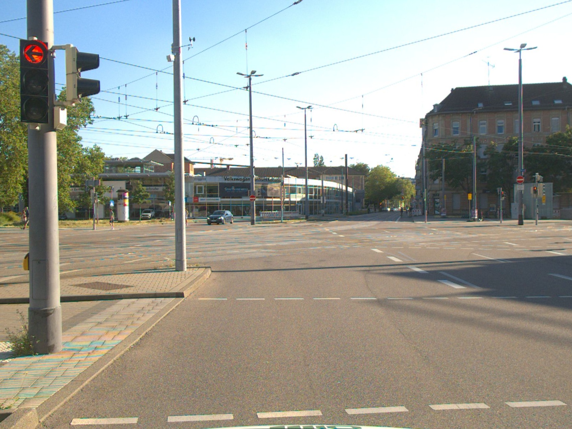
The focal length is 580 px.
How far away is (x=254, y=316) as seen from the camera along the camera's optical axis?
853 cm

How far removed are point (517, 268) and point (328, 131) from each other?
51.3 feet

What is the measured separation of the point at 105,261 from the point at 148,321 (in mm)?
10281

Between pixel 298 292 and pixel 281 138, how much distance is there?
22.1 meters

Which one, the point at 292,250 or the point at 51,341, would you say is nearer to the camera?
the point at 51,341

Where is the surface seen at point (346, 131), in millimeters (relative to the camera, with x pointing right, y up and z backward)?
(3246, 4225, -30693)

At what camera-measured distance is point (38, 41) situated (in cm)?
574

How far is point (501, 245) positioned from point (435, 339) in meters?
18.9

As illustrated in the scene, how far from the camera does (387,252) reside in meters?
20.6

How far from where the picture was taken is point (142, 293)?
10083 mm

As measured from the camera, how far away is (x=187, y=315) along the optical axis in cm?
855

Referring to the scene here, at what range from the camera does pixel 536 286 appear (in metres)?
12.5

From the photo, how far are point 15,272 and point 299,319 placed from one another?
31.1 feet

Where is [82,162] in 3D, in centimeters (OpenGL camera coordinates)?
(-2642, 647, -7502)

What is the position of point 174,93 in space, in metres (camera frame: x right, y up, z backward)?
(-2.58, 2.68, -13.37)

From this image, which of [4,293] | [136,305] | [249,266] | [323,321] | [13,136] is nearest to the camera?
[323,321]

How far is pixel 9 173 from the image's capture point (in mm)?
62921

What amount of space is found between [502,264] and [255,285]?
8867 millimetres

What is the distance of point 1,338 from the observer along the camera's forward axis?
6963mm

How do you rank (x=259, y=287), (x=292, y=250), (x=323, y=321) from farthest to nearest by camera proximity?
(x=292, y=250), (x=259, y=287), (x=323, y=321)

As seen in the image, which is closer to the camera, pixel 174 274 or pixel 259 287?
pixel 259 287

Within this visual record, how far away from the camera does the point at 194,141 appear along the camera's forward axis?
111 feet

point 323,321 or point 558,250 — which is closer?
point 323,321
